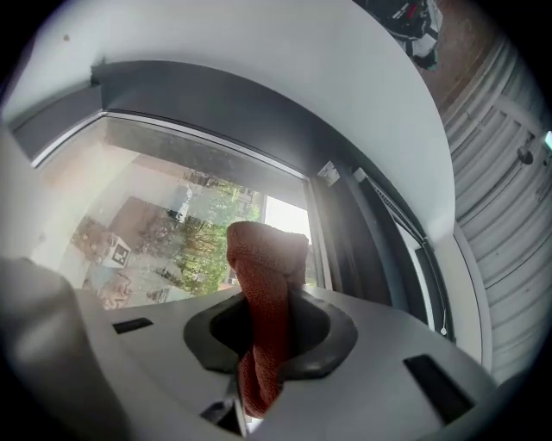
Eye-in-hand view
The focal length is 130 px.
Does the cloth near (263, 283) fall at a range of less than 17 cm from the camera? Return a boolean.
true
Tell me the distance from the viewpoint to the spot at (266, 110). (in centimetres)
19.4 cm
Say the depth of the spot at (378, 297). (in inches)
4.4 in
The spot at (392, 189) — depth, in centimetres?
33.6 cm
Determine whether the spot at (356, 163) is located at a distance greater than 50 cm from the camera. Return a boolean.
false
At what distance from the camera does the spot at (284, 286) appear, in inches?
3.1 in
